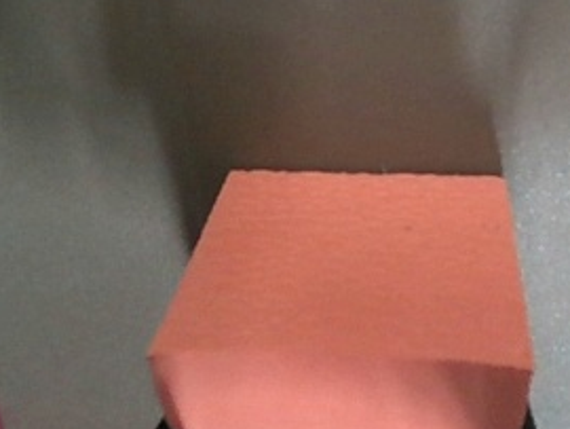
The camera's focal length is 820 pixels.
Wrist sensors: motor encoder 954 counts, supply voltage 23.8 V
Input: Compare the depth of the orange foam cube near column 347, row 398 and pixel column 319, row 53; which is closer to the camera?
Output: the orange foam cube near column 347, row 398
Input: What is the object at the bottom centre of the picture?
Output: An orange-red block
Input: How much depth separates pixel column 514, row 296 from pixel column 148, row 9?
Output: 2.9 centimeters
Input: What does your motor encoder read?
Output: 954 counts
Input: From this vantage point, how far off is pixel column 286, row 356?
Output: 12.7 centimeters
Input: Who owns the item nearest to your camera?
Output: I can't tell from a photo
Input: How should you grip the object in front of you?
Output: Close the jaws gently on two opposite sides and avoid squeezing too hard, in case it is soft.
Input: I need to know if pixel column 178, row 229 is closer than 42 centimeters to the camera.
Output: yes
